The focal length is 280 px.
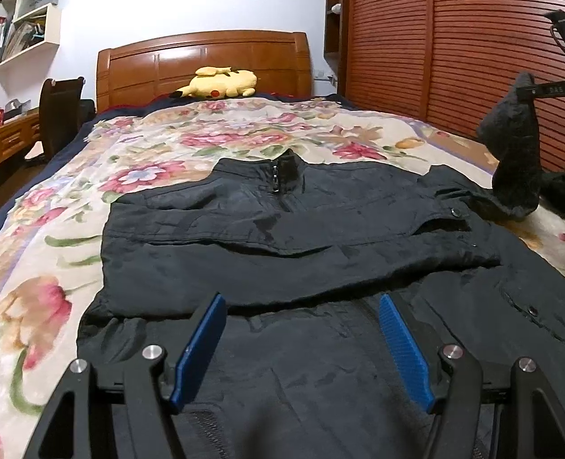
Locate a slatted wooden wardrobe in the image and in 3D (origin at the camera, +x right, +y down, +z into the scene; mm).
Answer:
(464, 37), at (646, -706, 659)

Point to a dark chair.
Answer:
(56,115)

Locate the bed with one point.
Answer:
[14,240]

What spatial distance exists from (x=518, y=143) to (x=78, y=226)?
718mm

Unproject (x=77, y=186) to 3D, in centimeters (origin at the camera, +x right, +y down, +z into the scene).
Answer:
(-51.8, -10.4, 54.8)

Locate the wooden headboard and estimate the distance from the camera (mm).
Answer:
(204,60), 1469 mm

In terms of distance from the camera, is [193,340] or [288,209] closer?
[193,340]

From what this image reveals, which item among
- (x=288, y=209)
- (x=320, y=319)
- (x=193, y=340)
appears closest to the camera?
(x=193, y=340)

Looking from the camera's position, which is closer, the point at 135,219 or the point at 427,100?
the point at 135,219

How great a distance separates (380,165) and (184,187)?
359 mm

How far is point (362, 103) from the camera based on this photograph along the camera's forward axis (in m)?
1.402

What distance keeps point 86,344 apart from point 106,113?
5.138 ft

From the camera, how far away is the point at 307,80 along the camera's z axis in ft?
5.683

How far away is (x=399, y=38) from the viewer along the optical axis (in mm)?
982

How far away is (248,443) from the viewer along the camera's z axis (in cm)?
12.5

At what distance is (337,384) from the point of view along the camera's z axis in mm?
156

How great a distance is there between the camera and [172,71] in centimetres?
142.9

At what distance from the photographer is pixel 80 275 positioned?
0.907 feet

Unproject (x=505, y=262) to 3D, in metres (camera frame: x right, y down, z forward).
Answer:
(0.271, 0.042, 0.256)

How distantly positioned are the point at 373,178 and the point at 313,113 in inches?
33.21

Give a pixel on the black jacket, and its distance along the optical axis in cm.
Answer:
(307, 248), 30.8 cm

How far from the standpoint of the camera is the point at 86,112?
1255mm

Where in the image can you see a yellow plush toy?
(221, 83)
